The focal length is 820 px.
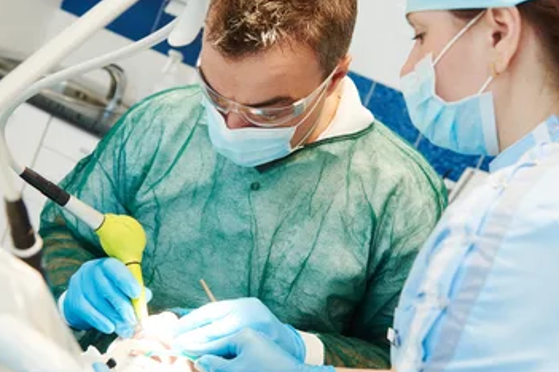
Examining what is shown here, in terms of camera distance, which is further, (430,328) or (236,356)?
(236,356)

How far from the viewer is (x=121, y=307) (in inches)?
52.7

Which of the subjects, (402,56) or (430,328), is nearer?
(430,328)

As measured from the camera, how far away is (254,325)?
1323 mm

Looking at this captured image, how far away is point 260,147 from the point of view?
1516 mm

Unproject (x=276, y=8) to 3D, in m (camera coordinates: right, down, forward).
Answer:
(-0.01, -0.31, 1.42)

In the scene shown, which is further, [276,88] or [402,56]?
[402,56]

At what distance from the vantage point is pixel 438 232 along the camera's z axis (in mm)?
963

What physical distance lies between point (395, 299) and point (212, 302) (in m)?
0.33

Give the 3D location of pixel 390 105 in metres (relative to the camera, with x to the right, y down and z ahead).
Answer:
(0.46, -0.34, 3.39)

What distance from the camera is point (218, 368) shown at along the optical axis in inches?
50.3

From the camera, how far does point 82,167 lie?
1619 millimetres

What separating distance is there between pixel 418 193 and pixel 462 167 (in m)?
1.77

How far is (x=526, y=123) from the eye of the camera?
108cm

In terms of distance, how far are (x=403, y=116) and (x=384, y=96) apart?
0.39 ft

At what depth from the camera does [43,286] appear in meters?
0.57

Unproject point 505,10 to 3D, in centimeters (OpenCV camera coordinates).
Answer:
(30, -24, 108)

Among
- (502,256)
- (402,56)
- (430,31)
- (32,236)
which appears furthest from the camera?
(402,56)

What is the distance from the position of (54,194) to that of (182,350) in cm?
36

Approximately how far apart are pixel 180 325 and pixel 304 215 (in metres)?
0.33

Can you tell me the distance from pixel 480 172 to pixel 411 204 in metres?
1.76

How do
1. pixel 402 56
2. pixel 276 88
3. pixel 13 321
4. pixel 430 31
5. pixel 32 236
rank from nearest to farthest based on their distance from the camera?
1. pixel 13 321
2. pixel 32 236
3. pixel 430 31
4. pixel 276 88
5. pixel 402 56

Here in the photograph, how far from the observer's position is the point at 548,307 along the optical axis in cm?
84
